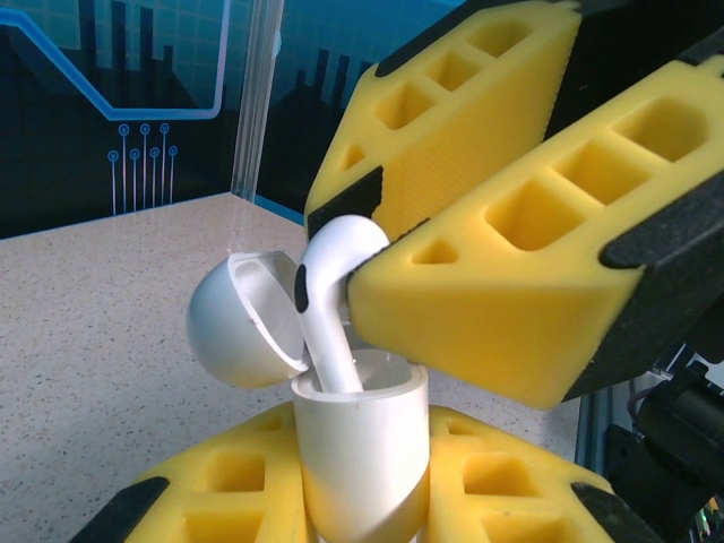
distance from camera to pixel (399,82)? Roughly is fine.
9 centimetres

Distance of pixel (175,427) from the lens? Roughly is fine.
37 centimetres

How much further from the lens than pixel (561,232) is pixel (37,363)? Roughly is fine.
33 centimetres

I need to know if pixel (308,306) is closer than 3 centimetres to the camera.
no

